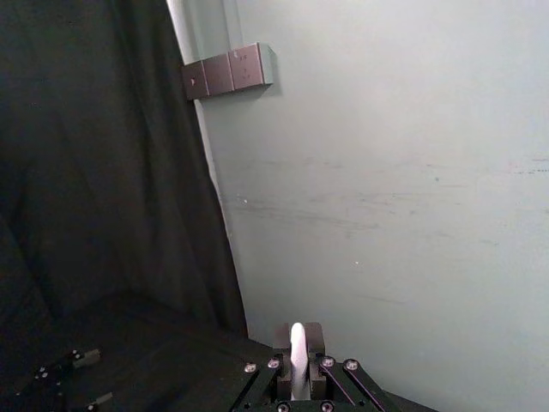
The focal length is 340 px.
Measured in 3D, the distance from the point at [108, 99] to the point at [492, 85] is 82.7 cm.
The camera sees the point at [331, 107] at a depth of 73.0 cm.
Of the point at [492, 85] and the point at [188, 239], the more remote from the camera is the point at [188, 239].
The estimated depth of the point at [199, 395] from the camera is 54.8 cm.
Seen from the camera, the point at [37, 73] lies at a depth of 74.0 cm.
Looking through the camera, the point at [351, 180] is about 76.0 cm away.
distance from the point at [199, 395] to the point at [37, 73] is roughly 74.9 cm
